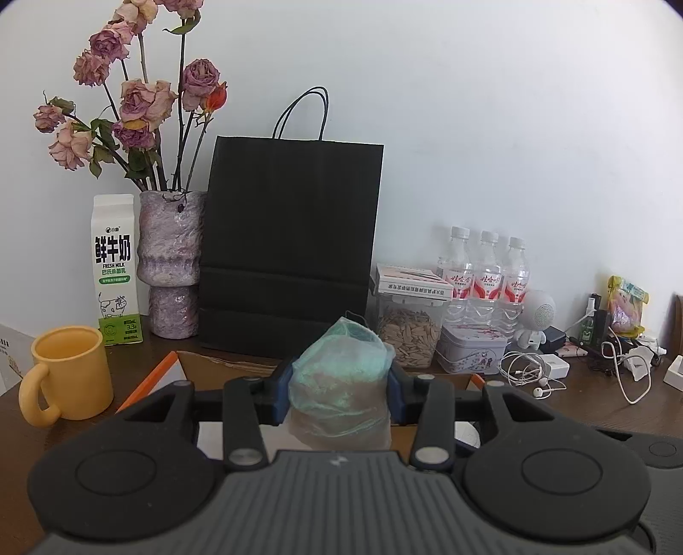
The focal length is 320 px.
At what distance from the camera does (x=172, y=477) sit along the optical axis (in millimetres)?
47

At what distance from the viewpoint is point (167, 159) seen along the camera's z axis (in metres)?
0.476

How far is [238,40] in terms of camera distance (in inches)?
17.87

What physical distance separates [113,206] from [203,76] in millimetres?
232

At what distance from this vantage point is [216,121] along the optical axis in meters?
0.492

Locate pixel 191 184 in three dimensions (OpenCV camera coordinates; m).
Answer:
(-0.262, -0.179, 0.503)

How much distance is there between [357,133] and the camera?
20.01 inches

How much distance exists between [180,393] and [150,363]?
1.243ft

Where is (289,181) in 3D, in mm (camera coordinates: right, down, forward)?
(-70, -147, 430)

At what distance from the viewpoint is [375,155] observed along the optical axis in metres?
0.409

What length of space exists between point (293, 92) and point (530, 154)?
0.472m

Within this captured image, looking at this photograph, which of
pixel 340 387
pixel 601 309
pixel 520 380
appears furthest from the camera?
pixel 601 309

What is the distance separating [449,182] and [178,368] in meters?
0.513

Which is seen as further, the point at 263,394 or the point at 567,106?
the point at 567,106

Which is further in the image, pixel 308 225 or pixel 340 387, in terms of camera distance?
pixel 308 225

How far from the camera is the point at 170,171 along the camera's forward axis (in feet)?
1.566

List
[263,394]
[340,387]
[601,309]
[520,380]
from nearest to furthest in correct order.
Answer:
[263,394] < [340,387] < [520,380] < [601,309]

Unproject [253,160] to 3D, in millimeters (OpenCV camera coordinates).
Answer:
(-124, -180, 424)

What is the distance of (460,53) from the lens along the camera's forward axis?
46.8 centimetres

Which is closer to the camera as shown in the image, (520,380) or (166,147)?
(520,380)

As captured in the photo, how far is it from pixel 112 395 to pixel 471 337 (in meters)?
0.509

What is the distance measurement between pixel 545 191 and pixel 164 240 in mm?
703

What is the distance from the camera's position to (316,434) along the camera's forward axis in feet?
0.407
